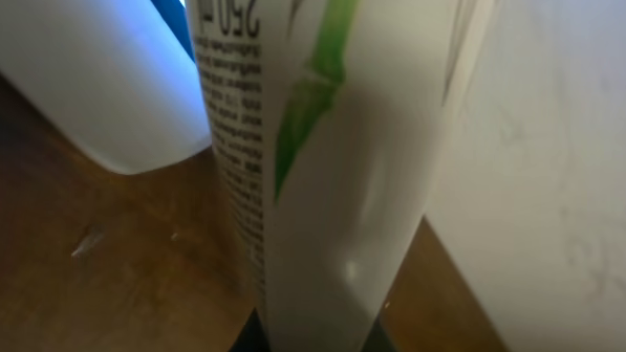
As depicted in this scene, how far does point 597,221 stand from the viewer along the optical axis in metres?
0.249

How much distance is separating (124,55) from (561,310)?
46.9 centimetres

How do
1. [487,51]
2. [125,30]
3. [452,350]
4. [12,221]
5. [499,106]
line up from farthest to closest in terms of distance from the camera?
[452,350], [499,106], [487,51], [125,30], [12,221]

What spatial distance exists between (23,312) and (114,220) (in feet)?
0.130

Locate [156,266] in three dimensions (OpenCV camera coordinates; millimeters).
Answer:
(-67, 39, 144)

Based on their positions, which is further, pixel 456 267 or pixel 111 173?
pixel 456 267

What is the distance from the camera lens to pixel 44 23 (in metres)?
0.113

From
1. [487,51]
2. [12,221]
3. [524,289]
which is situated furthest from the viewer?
[524,289]

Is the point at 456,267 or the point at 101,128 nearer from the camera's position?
the point at 101,128

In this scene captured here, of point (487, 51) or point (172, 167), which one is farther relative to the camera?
point (487, 51)

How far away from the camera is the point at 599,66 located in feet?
0.548

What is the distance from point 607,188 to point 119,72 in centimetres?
28.7

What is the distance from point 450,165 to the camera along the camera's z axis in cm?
26.5

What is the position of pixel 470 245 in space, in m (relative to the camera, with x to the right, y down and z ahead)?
(0.161, 0.071, 0.347)

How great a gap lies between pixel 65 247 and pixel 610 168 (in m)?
0.288

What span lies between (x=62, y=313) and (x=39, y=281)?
0.048 ft

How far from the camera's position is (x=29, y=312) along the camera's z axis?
0.368ft

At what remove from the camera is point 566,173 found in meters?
0.225

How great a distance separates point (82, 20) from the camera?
121 mm

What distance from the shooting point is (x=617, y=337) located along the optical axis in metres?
0.374

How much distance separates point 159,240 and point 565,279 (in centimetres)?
36.3

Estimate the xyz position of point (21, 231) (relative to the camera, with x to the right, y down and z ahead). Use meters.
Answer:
(-0.097, 0.018, 0.111)

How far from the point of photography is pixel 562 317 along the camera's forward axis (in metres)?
0.390
